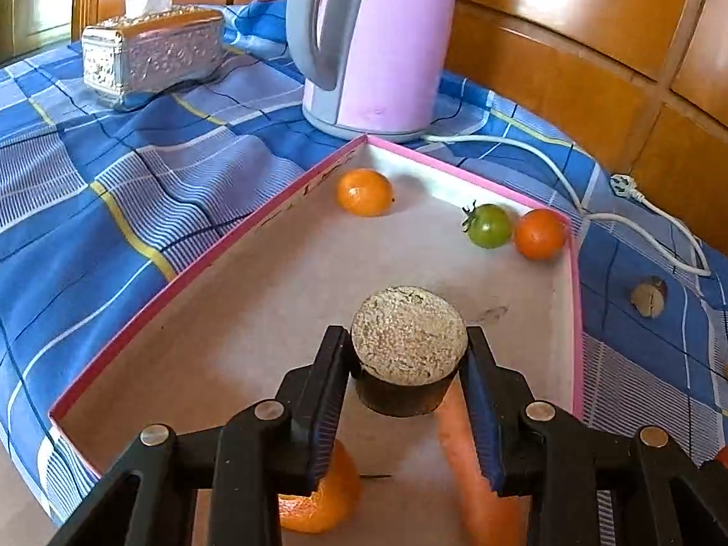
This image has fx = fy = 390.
(1) Would sliding the green tomato seen at column 487, row 223 leftward in the image start closing the horizontal gap to the orange fruit seen at column 365, row 192?
Solution: yes
(2) If a caption for this image read 'the pink kettle is on the left, the green tomato seen at column 487, row 223 is on the right', would the caption contain an error?
Solution: no
(3) Which way should the patterned metal box seen at column 134, row 58 slide to get farther from the centre of the photo, left or right?
Solution: left
